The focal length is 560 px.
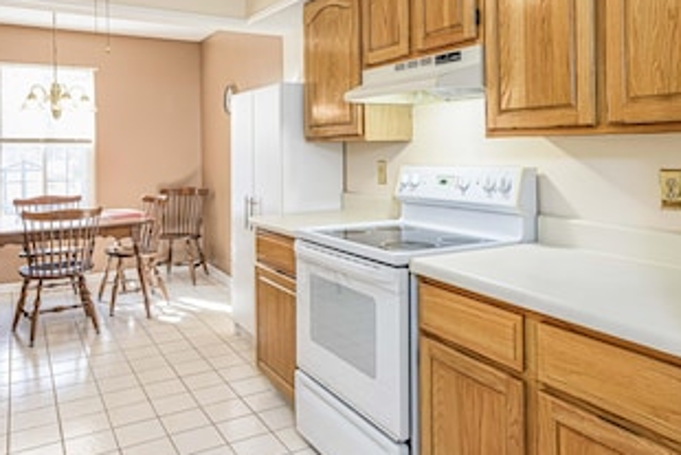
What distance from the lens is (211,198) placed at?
5746mm

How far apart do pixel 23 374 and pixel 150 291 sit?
1652 millimetres

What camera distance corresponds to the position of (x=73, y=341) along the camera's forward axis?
152 inches

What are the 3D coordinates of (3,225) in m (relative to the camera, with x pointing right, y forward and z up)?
(-2.53, 4.21, 0.05)

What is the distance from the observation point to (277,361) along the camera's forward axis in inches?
114

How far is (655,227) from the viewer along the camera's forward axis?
178 centimetres

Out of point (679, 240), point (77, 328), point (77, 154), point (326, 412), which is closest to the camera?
point (679, 240)

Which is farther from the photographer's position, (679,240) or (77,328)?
(77,328)

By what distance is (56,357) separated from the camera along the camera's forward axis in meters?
3.59

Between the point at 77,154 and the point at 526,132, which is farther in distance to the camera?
the point at 77,154

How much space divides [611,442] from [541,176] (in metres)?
1.07

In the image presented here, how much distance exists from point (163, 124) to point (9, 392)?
3.25 metres

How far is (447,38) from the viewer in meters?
2.09

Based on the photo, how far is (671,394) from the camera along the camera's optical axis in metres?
1.19

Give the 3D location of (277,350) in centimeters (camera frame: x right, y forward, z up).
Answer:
(-31, 288, -57)

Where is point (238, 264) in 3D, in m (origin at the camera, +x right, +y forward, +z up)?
(-0.69, 3.82, -0.21)

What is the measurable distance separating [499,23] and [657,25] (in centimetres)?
58

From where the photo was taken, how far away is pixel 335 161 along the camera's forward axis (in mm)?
3383

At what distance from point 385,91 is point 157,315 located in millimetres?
2913

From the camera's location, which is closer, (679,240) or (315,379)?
(679,240)

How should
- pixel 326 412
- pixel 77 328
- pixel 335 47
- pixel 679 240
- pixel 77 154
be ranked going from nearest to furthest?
pixel 679 240
pixel 326 412
pixel 335 47
pixel 77 328
pixel 77 154

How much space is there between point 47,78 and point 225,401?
3.84 meters

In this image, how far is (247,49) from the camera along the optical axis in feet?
15.4
